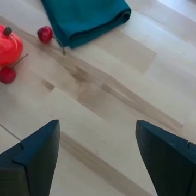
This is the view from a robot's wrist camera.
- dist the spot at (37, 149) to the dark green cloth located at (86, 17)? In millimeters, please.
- About 249 mm.
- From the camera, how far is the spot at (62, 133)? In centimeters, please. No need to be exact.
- About 23 cm.
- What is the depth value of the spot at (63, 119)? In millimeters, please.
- About 238 mm.
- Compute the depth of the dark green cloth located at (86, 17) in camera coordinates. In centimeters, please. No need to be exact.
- About 27 cm.
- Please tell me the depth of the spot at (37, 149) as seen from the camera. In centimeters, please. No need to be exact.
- About 7 cm.
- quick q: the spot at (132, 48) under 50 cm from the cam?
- Yes.
